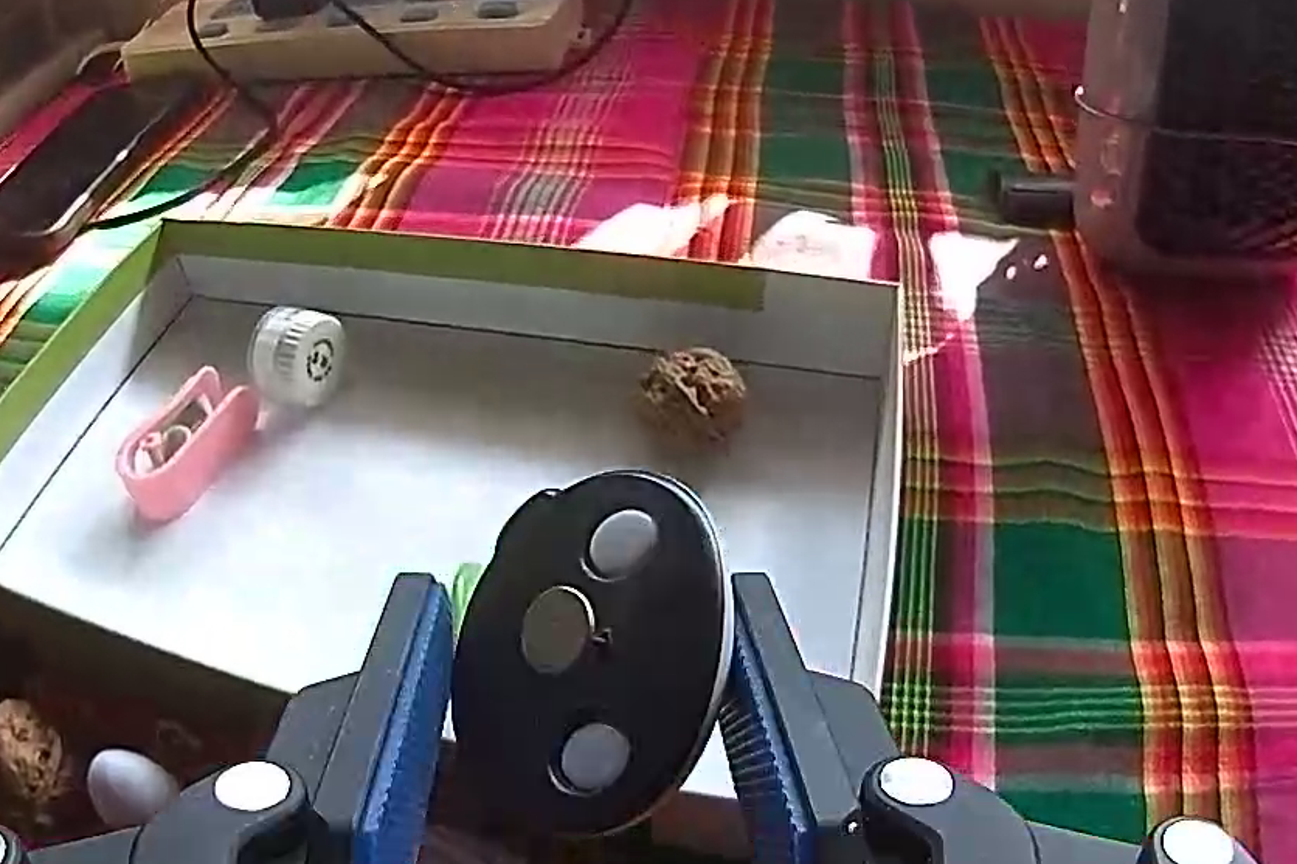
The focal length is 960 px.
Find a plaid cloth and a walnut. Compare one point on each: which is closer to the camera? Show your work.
Plaid cloth: at (1245, 557), depth ~ 20.5 cm
Walnut: at (694, 396), depth ~ 23.5 cm
Compare the depths: 20.5 < 23.5
Answer: plaid cloth
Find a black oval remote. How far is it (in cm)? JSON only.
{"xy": [598, 621], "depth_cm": 10.8}
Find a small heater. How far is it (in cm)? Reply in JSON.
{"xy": [1237, 33], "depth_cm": 22.3}
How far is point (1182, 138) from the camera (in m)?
0.246
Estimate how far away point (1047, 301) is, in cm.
28.8
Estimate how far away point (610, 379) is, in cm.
27.3
